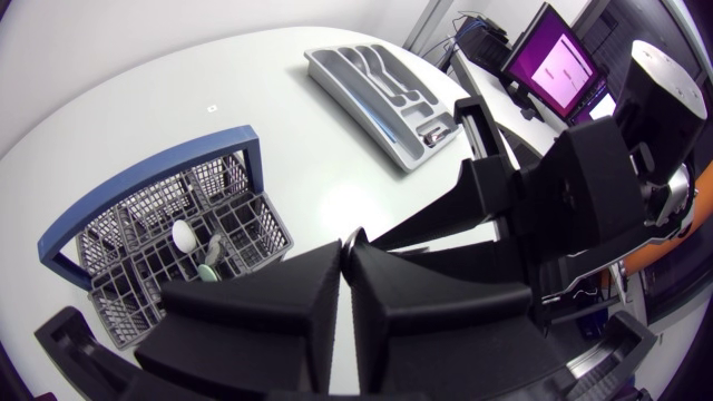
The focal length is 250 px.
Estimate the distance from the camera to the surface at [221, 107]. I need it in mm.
434 millimetres
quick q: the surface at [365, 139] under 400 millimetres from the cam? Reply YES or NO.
NO
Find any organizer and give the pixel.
[379, 95]
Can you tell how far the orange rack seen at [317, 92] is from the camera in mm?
The camera can't see the orange rack from here.
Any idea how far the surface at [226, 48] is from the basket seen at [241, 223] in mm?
529 millimetres
